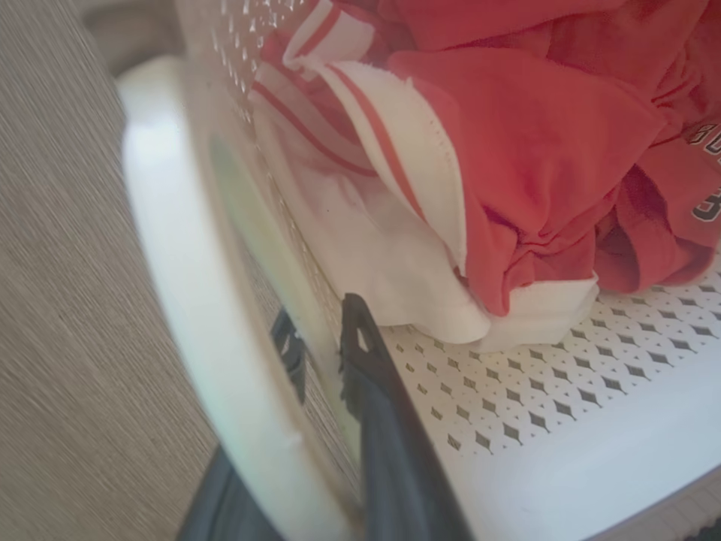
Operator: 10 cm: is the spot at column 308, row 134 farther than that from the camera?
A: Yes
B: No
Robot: A
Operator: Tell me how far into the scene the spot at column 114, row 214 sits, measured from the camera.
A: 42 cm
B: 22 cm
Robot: B
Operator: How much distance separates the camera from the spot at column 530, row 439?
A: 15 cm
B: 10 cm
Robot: A
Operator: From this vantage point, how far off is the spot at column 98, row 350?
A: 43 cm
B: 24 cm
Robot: B
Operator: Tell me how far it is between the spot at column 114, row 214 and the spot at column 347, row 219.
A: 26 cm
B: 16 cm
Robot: B
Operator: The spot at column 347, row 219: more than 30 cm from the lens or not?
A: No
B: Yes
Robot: A
